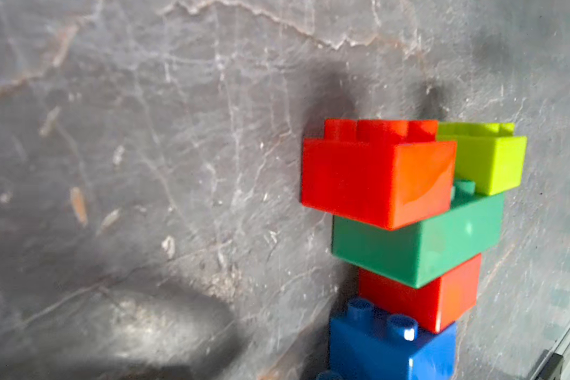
Give me the depth of the blue brick at <393, 358>.

That's 11.4 centimetres.

Width of the red-green-red lego assembly at <378, 168> please.

It measures about 2.8 centimetres.

Please tell me how long the red-green-red lego assembly at <378, 168> is.

Probably 4.4 centimetres.

How far is the blue brick at <393, 358> away from the green brick at <410, 254>?

About 3.4 centimetres apart.

